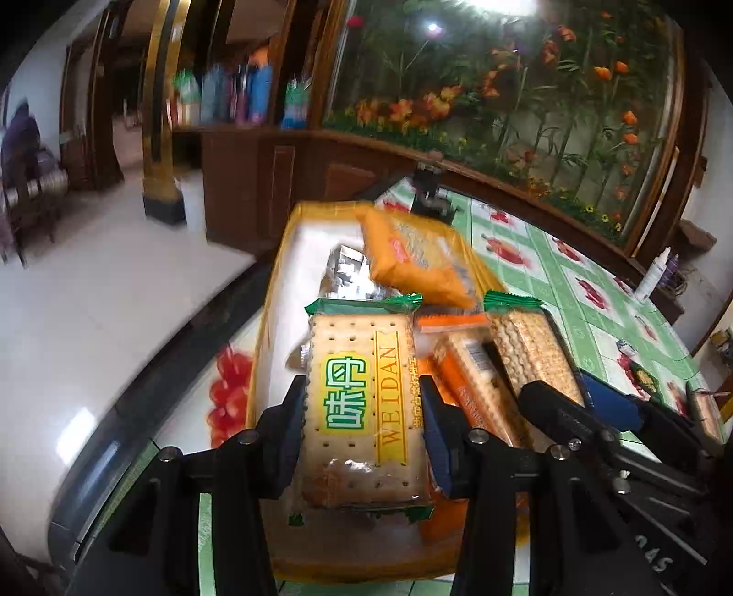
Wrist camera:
Along the viewing direction, how far away is the point at (x=461, y=189) in inches? Format: JSON
Answer: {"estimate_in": 46.3}
Give a pixel on a yellow-labelled WEIDAN cracker pack, and its distance along the optical axis in inches. Format: JSON
Answer: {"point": [362, 390], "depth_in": 4.2}
